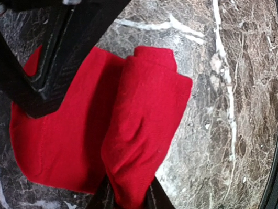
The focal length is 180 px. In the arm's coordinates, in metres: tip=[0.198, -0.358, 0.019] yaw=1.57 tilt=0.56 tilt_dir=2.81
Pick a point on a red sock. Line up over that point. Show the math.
Red sock: pixel (145, 114)
Going straight down, the gripper lands at: (129, 177)
Offset right in the image ≈ 0.002 m
Offset up in the image ≈ 0.037 m
Image right, in the arm's axes = (cos(yaw), sin(yaw)) = (cos(1.57), sin(1.57)) = (0.001, 1.000)
Image up, in the arm's axes = (-sin(yaw), cos(yaw)) = (-1.000, 0.001)
Move = offset right × image right + offset up × image up = 0.002 × (0.001, 1.000) + 0.037 × (-1.000, 0.001) = (-0.037, 0.002) m
Goal = tip + move = (0.198, -0.358) + (-0.037, 0.002) = (0.161, -0.356) m
Distance to move = √((-0.037)² + 0.002²) = 0.037 m
Lined up to begin with (within 0.02 m)? 0.037 ≥ 0.02, so no
